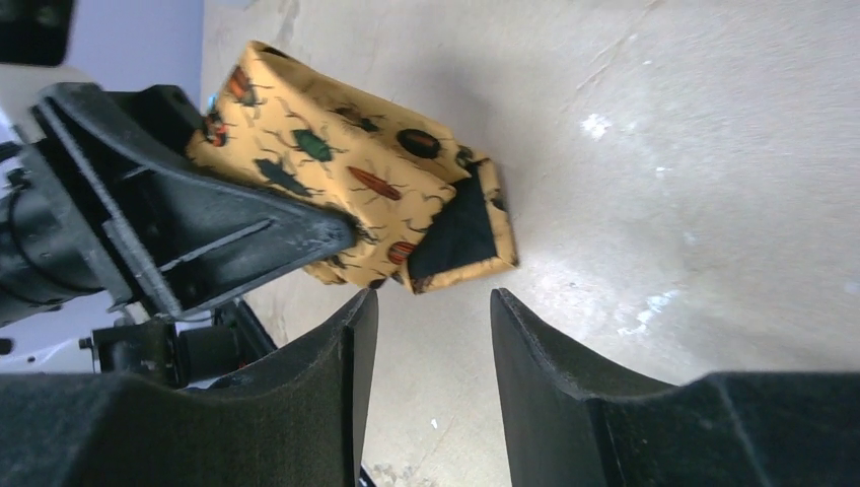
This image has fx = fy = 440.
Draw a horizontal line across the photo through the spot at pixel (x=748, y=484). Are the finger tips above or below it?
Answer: Above.
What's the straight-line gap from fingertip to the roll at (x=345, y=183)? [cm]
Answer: 6.3 cm.
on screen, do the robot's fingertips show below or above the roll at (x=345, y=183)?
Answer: Below.
